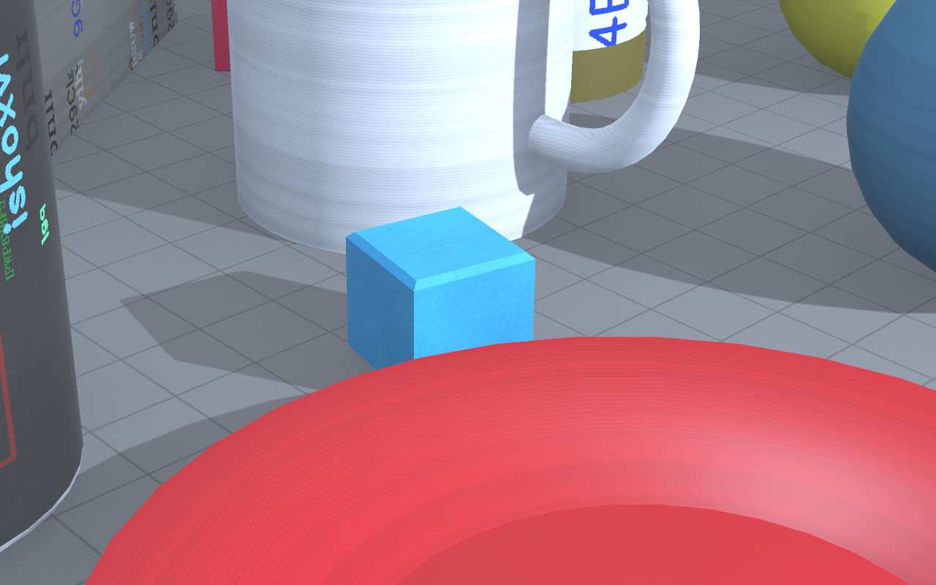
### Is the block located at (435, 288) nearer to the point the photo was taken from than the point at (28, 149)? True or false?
False

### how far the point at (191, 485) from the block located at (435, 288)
0.063 m

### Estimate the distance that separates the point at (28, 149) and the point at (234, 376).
0.083 m

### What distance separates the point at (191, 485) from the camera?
0.254 m

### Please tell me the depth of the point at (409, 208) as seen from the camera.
0.356 m

